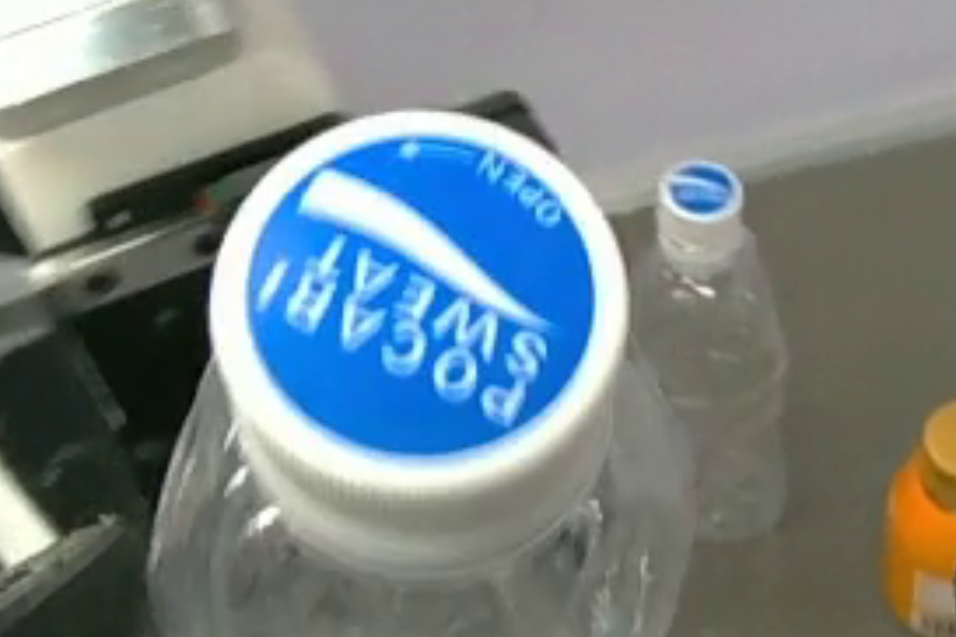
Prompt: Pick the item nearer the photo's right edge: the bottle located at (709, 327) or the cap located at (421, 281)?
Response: the bottle

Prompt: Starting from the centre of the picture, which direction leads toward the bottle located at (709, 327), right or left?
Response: right

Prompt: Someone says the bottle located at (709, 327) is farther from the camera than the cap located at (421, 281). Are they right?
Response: yes

